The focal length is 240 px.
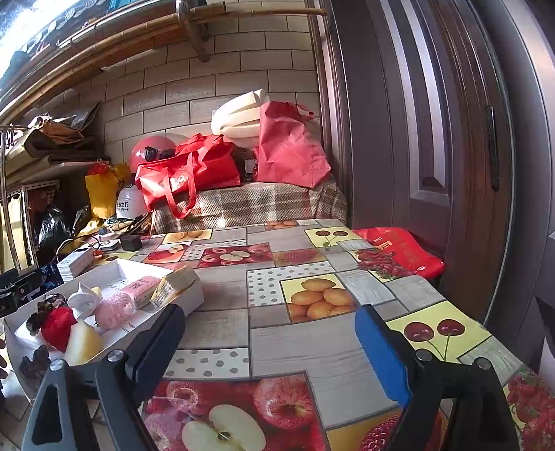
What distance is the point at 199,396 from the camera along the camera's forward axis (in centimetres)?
17.1

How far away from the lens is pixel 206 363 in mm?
218

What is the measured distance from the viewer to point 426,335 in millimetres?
219

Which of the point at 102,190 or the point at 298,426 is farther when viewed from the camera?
the point at 102,190

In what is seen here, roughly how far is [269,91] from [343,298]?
3.654 ft

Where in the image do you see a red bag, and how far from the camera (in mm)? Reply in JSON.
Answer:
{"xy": [399, 250], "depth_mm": 697}

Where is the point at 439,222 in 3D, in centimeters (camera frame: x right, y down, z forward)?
(48.8, -1.8, 59.4)

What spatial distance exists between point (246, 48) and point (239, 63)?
0.10m

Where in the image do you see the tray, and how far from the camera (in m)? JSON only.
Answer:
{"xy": [192, 299], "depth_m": 0.312}

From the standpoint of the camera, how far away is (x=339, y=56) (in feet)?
2.48

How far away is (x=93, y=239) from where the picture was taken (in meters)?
0.86

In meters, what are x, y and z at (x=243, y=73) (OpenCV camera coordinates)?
(-0.168, -0.805, 1.055)

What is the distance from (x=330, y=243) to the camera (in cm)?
55.6

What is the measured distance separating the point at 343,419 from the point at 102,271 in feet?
1.60

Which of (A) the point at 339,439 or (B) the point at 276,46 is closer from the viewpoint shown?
(A) the point at 339,439

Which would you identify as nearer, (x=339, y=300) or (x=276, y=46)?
(x=339, y=300)

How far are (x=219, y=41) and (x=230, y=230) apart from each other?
3.570ft

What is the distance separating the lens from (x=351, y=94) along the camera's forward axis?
2.504 ft

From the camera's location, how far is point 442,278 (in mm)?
561
